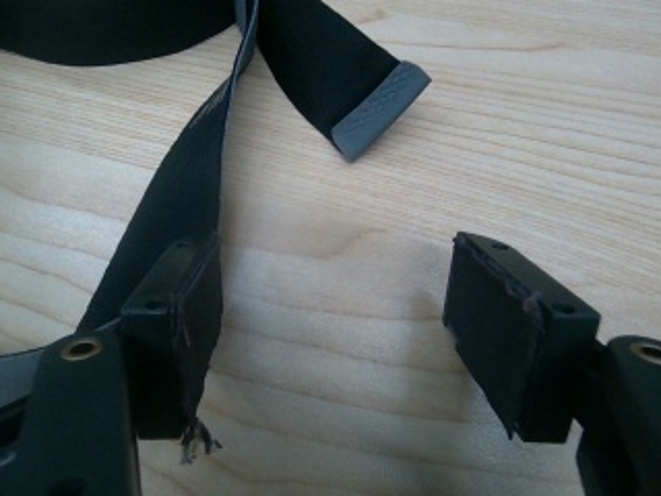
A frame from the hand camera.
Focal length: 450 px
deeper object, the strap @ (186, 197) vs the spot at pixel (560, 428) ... strap @ (186, 197)
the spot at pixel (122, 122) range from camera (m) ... 0.137
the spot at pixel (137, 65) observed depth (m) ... 0.150
